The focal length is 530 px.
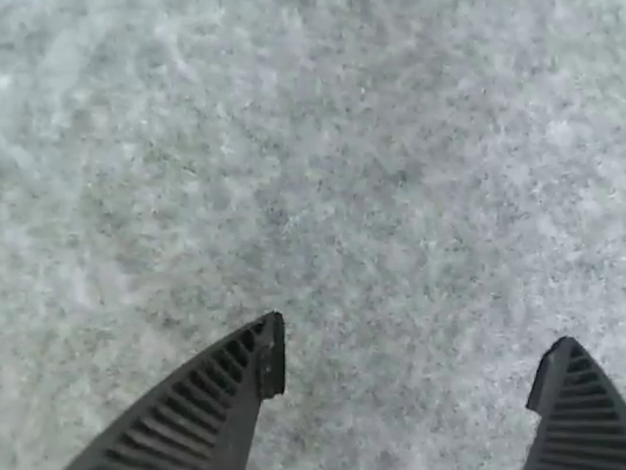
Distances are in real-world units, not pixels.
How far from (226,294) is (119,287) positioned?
0.027m

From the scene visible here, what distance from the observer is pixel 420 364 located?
0.147 metres

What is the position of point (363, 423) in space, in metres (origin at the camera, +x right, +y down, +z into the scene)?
(0.014, 0.051, 0.143)

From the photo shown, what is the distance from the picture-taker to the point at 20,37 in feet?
0.443

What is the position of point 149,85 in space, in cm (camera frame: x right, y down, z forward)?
(-4.3, -3.9, 14.0)

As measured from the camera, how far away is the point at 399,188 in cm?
15.0

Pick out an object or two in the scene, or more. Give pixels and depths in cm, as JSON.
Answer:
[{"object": "grey table", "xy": [345, 119], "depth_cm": 14.9}]

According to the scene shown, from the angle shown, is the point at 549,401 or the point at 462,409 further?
the point at 462,409

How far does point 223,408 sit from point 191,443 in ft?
0.033

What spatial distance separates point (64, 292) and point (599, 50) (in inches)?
6.64

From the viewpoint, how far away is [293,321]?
141 millimetres

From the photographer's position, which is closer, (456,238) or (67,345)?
(67,345)

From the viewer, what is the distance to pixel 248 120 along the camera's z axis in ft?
0.471

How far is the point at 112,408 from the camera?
0.132 meters

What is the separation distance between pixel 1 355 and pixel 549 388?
125 millimetres

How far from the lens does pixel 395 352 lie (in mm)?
146

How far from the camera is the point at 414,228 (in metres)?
0.150

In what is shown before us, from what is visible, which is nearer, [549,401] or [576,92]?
[549,401]
